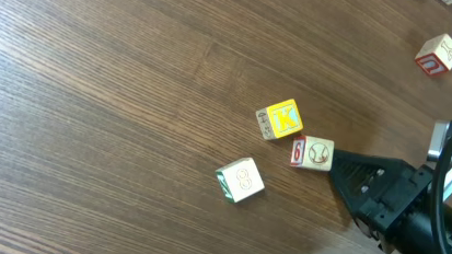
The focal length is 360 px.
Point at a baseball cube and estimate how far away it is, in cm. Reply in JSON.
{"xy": [314, 149], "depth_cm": 33.1}
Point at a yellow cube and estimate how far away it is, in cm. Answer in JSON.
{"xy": [280, 116], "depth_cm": 32.1}
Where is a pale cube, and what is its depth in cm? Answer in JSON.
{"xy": [239, 175], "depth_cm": 30.6}
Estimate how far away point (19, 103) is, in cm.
28.4
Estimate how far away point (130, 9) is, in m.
0.314
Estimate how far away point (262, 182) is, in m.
0.345
